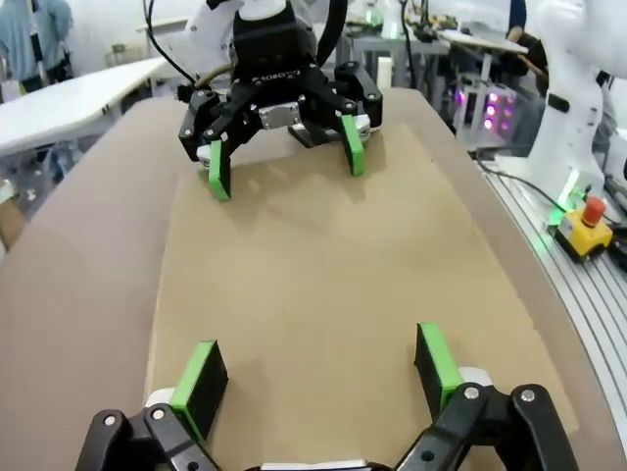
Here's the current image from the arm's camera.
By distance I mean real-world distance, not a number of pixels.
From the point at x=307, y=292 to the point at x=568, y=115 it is 61 cm.
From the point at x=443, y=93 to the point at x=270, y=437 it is 249 cm.
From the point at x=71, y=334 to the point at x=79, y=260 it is 9 cm.
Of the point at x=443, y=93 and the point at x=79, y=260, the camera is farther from the point at x=443, y=93.
